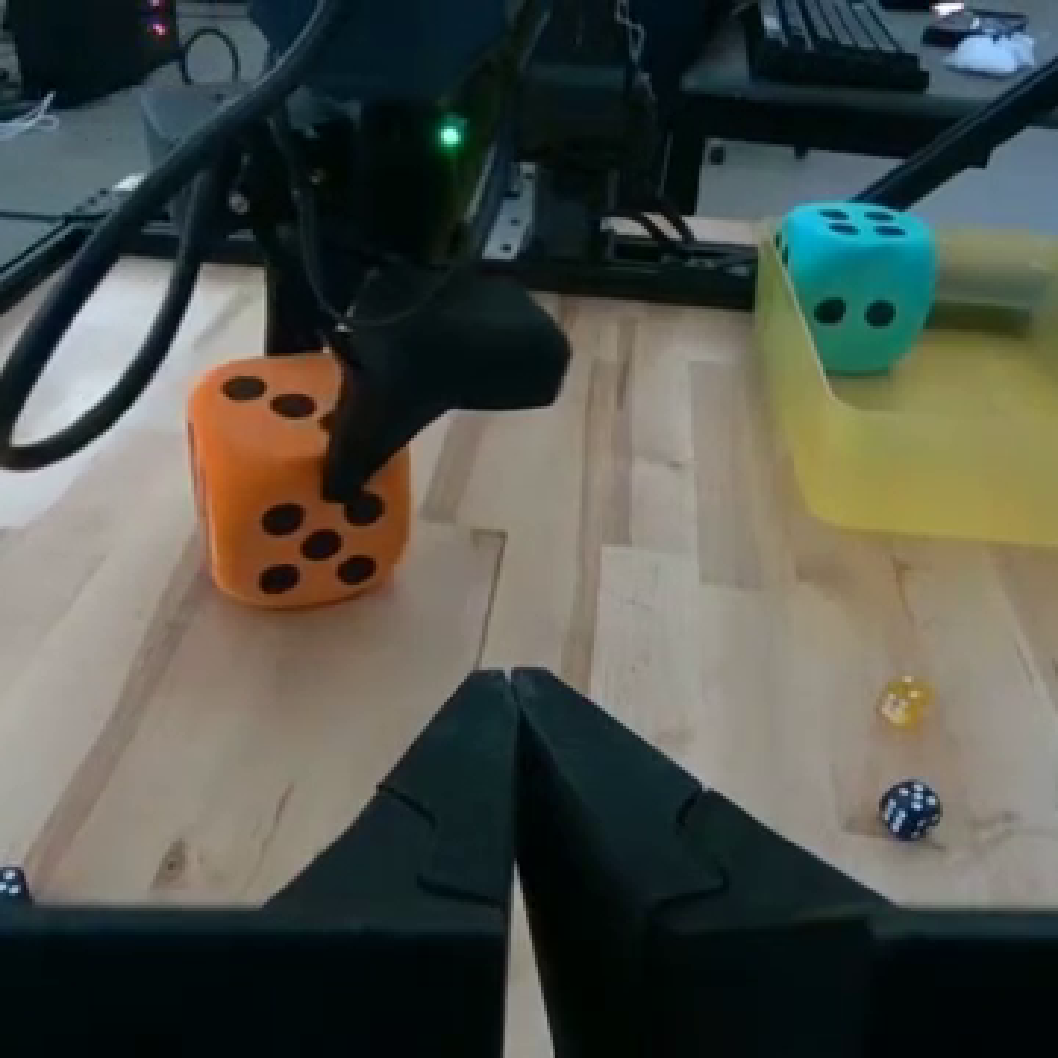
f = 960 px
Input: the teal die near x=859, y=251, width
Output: 7.6 cm.
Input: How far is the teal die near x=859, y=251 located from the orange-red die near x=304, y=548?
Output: 36.2 cm.
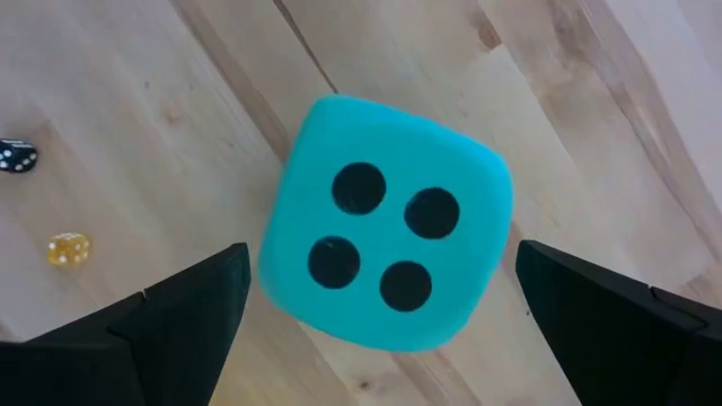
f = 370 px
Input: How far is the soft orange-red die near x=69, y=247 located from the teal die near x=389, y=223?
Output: 17.6 cm.
